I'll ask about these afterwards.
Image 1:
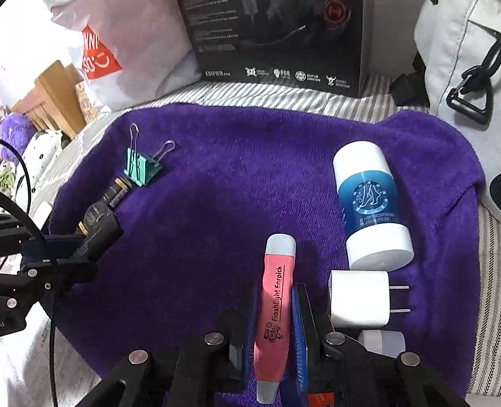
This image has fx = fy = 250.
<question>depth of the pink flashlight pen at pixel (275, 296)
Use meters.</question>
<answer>0.112 m</answer>
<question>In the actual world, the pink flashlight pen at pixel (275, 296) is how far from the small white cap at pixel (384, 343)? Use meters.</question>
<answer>0.058 m</answer>
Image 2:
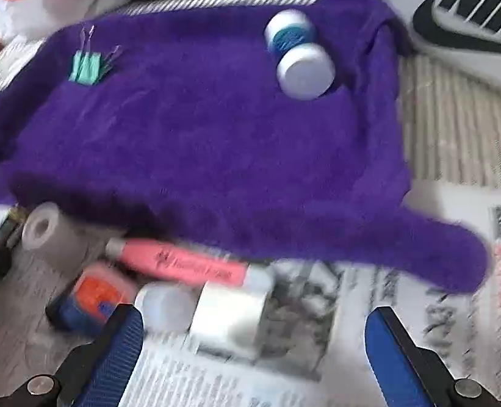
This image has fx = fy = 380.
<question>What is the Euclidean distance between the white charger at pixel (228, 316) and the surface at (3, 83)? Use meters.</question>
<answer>0.428 m</answer>
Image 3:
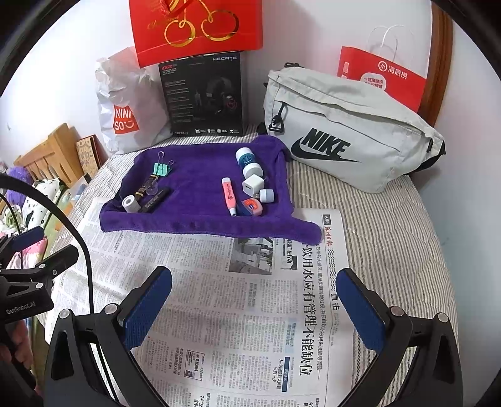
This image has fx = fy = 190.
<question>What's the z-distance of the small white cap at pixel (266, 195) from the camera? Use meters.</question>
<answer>0.318 m</answer>
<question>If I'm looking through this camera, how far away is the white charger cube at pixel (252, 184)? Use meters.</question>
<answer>0.328 m</answer>
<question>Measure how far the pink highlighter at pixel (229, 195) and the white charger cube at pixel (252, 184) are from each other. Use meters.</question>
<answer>0.043 m</answer>
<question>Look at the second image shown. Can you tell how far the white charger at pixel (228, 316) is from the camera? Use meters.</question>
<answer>0.154 m</answer>
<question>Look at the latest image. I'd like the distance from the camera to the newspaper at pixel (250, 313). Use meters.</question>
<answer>0.218 m</answer>
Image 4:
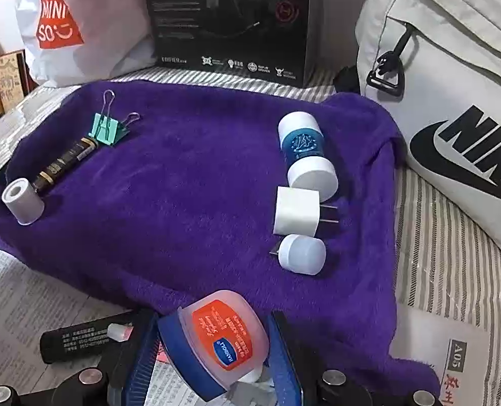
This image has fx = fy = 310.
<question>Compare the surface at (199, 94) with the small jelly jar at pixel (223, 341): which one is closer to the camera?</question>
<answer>The small jelly jar at pixel (223, 341)</answer>
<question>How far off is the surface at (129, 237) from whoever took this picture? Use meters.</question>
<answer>0.211 m</answer>
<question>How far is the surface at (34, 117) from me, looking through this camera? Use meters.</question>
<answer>0.353 m</answer>
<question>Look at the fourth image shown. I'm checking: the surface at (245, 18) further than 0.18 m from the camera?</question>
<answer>Yes</answer>
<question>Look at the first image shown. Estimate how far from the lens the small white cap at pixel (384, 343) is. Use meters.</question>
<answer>0.086 m</answer>
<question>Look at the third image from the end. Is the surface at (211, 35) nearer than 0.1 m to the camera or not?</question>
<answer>No</answer>
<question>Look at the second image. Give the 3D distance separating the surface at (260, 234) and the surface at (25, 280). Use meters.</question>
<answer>0.156 m</answer>
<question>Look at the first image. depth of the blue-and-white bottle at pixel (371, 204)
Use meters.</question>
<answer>0.114 m</answer>
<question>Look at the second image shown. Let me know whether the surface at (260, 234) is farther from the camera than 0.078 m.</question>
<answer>Yes</answer>
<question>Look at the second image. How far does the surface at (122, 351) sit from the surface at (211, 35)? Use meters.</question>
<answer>0.294 m</answer>
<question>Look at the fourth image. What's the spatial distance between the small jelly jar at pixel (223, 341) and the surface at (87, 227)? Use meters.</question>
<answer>0.171 m</answer>
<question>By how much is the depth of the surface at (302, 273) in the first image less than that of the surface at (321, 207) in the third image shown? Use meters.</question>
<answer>0.199 m</answer>
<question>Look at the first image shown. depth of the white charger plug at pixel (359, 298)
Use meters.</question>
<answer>0.097 m</answer>
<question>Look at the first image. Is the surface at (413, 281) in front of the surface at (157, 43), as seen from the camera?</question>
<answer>Yes</answer>
